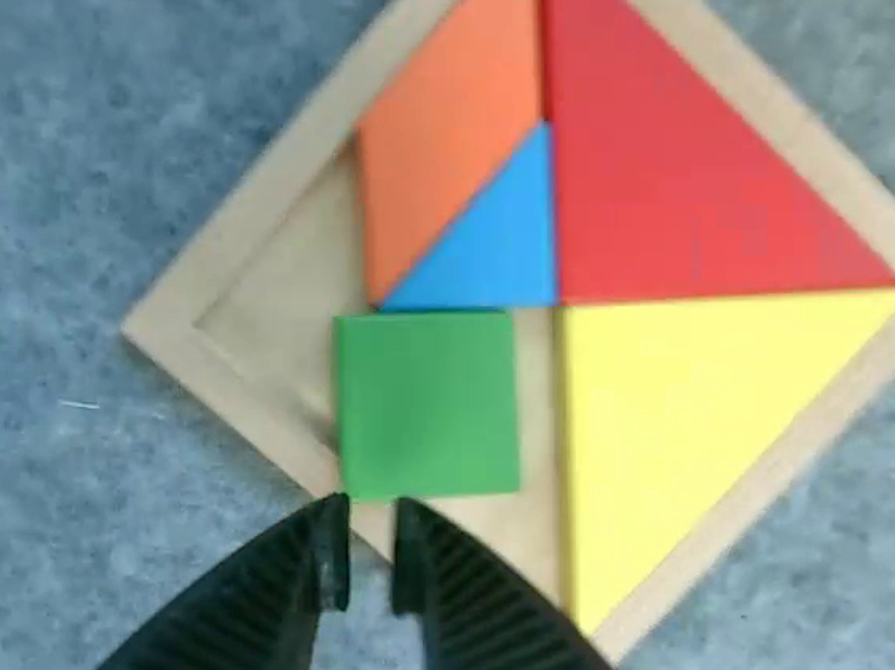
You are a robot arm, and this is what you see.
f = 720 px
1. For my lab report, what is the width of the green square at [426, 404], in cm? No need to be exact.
4 centimetres
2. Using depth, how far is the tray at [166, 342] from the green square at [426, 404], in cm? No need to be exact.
5 centimetres
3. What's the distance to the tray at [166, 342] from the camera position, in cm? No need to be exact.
14 centimetres
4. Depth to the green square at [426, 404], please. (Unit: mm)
142 millimetres
